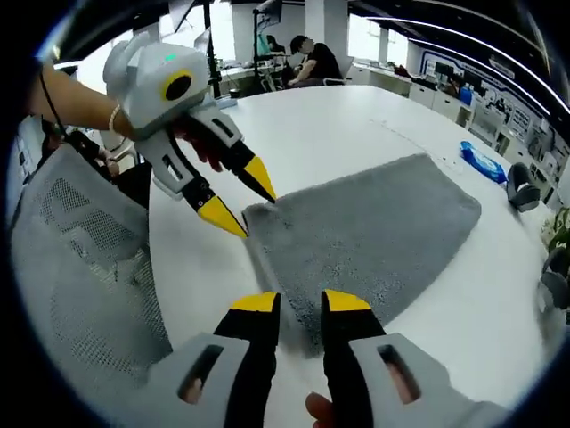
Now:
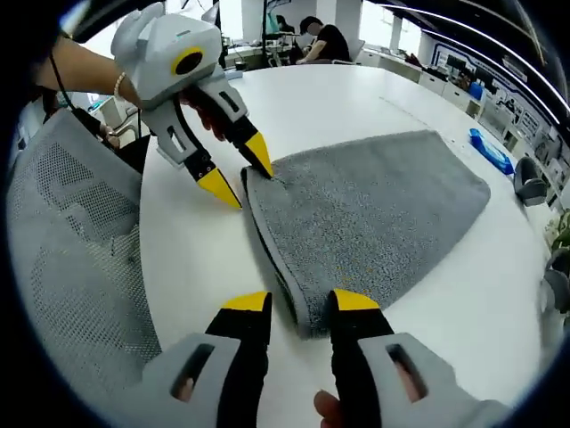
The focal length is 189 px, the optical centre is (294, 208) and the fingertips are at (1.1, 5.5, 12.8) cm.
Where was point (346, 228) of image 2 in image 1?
[343, 265]
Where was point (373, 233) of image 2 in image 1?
[367, 266]
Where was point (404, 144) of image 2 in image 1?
[396, 170]
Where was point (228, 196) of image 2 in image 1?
[231, 223]
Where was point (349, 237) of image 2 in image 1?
[345, 272]
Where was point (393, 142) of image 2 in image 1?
[384, 172]
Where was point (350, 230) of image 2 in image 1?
[346, 266]
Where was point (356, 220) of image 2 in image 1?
[351, 256]
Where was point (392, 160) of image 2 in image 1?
[384, 192]
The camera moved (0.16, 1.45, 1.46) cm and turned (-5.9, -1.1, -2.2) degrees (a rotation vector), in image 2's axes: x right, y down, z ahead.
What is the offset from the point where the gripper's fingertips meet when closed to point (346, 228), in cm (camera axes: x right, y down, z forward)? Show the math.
Match in image 1: (343, 265)
Lens distortion: too large to triangulate
Depth: about 15.2 cm
Right of the camera = (x - centre x) * depth / focal length = (346 - 294) * 15.2 / 189 = 4.2 cm
Down from the camera = (y - centre y) * depth / focal length = (228 - 208) * 15.2 / 189 = 1.6 cm
Offset = (right, down, depth) - fingertips = (4.2, 1.6, 15.2) - (1.1, 5.5, 12.8) = (3.1, -3.9, 2.4) cm
Between the fingers? no
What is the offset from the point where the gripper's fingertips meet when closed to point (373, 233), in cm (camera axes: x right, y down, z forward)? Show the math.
Match in image 1: (367, 266)
Lens distortion: too large to triangulate
Depth: about 14.9 cm
Right of the camera: about 6.7 cm
Down from the camera: about 2.1 cm
Offset = (right, down, depth) - fingertips = (6.7, 2.1, 14.9) - (1.1, 5.5, 12.8) = (5.6, -3.4, 2.1) cm
Between the fingers? no
